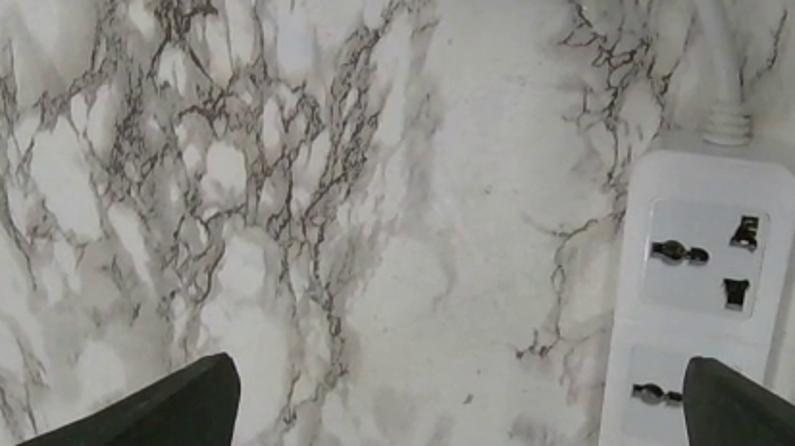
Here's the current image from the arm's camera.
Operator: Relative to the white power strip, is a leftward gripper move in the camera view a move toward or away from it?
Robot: away from
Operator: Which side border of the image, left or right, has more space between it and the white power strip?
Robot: left
